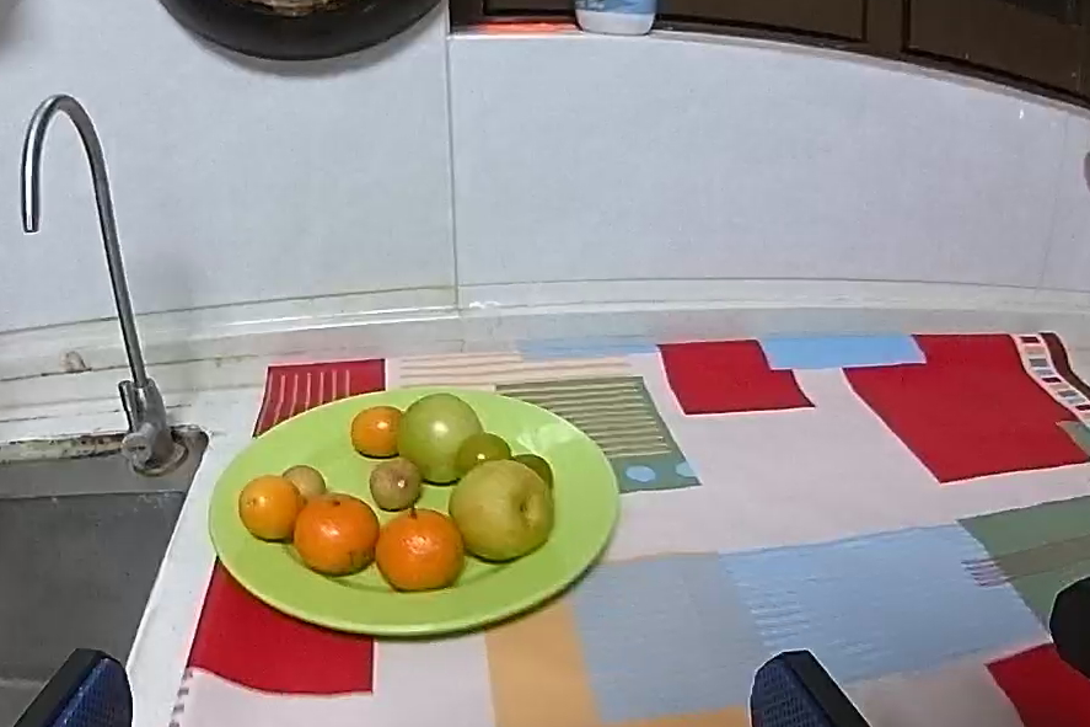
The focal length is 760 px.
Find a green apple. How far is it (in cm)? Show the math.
Position in the image: (500, 507)
Opposite edges: (481, 466), (526, 553)
Size in pixels = √((526 - 481)² + (553 - 466)²) = 98 px
True size ≈ 4.7 cm
Depth = focal length · true size / size in pixels = 760 · 4.7 / 98 = 36.4 cm
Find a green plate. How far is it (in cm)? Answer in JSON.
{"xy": [358, 602], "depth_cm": 33.9}
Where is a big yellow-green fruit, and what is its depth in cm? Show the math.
Position in the image: (433, 429)
Opposite edges: (418, 468), (456, 395)
Size in pixels = √((456 - 418)² + (468 - 395)²) = 82 px
True size ≈ 4.6 cm
Depth = focal length · true size / size in pixels = 760 · 4.6 / 82 = 42.6 cm
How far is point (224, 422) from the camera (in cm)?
52.5
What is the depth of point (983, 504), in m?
0.388
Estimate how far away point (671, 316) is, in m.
0.559
